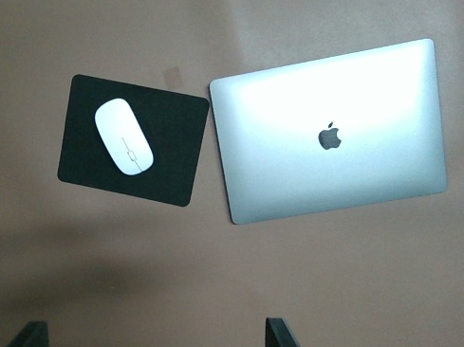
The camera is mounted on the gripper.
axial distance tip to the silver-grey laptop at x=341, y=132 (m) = 0.356
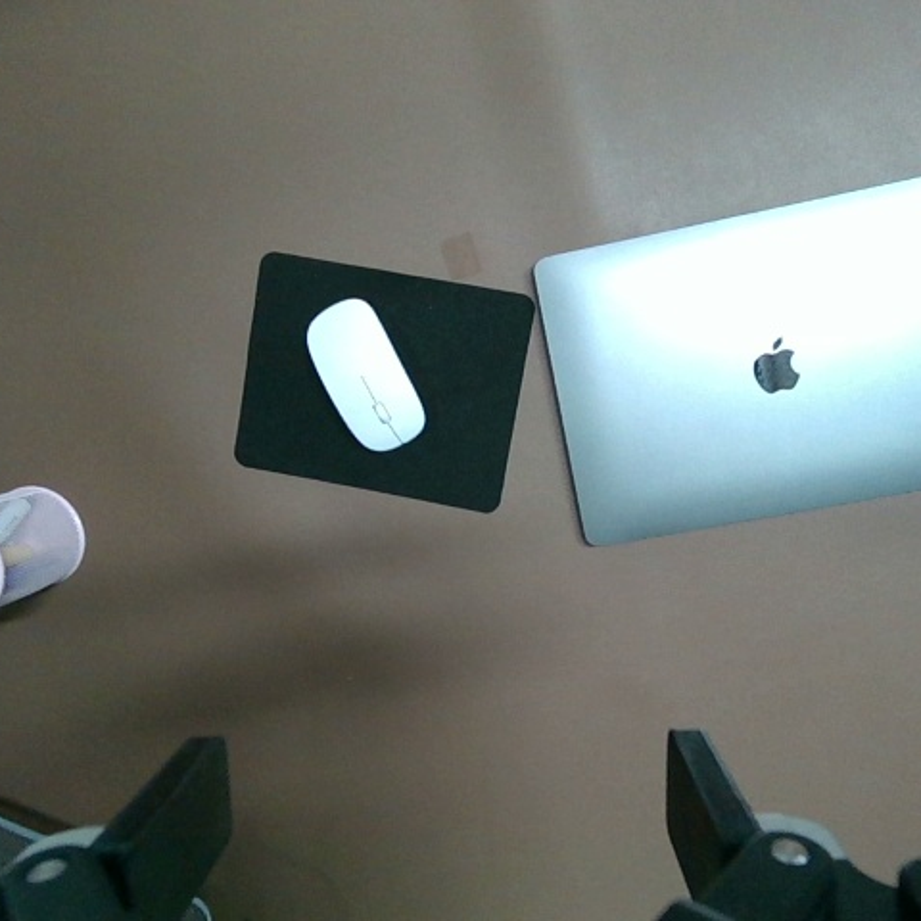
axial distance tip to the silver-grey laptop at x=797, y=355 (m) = 0.362
